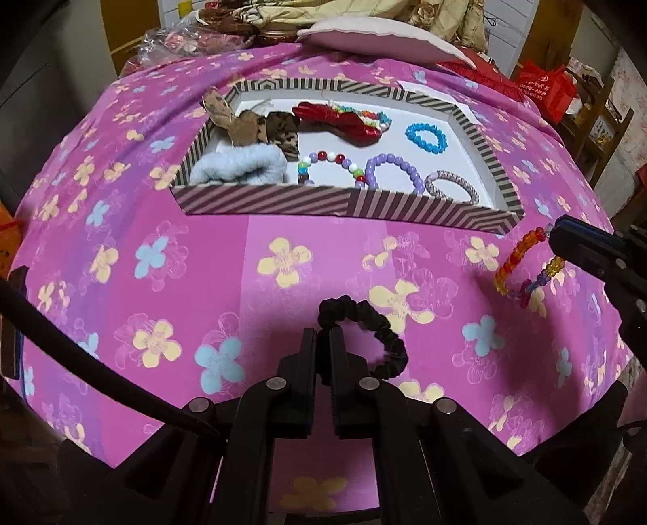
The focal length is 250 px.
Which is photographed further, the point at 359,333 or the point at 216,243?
the point at 216,243

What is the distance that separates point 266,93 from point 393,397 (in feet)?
1.251

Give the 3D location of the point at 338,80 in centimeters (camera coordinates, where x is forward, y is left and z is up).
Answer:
(27.0, -2.0, 26.6)

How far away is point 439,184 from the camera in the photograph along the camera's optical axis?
0.237m

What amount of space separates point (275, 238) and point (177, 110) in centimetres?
30.1

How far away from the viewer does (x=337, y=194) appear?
0.177 meters

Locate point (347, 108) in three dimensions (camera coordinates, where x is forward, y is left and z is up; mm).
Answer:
(285, -31, 222)

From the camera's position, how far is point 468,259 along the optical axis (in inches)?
7.87

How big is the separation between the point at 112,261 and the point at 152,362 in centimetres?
11.0

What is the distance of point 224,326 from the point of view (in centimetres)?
16.1

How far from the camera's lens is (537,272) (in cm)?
20.0

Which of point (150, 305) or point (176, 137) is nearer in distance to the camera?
point (150, 305)

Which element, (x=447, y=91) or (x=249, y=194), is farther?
(x=447, y=91)

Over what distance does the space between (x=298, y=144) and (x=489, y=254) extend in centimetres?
23.0

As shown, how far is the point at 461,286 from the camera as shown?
0.613 feet

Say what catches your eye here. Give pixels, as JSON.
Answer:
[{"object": "black cable", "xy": [81, 364]}]

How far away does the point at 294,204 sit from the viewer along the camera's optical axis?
191 millimetres

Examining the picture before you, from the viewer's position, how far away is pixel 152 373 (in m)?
0.139
